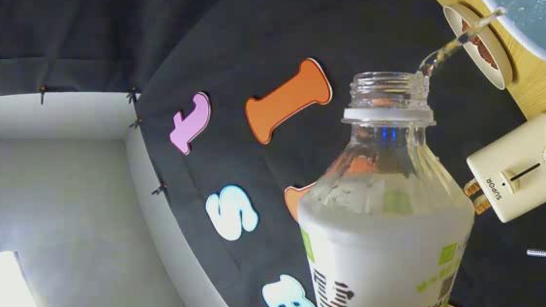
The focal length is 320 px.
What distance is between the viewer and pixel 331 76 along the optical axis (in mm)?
782

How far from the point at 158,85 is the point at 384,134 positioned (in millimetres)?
1501

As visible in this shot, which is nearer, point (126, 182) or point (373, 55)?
point (373, 55)

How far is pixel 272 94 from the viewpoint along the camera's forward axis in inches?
35.87

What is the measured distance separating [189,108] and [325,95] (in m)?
0.636

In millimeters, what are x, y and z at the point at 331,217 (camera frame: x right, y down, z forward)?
(15, 20, 82)

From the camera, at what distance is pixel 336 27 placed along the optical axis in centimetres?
76.8

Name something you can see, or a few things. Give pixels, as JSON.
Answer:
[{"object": "clear plastic bottle", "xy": [383, 252]}]

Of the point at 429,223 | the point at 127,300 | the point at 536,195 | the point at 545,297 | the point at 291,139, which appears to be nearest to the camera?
the point at 429,223

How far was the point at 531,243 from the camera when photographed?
1.596 ft

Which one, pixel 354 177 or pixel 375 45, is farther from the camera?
pixel 375 45

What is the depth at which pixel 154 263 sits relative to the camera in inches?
91.94

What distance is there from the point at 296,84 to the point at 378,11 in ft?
1.018

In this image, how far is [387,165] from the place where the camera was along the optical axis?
8.6 cm

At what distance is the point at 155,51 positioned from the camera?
1399 mm

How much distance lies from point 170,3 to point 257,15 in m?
0.520

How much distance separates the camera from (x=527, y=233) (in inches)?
19.47

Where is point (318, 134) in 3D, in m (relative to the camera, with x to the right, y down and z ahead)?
(0.116, -0.057, 0.808)
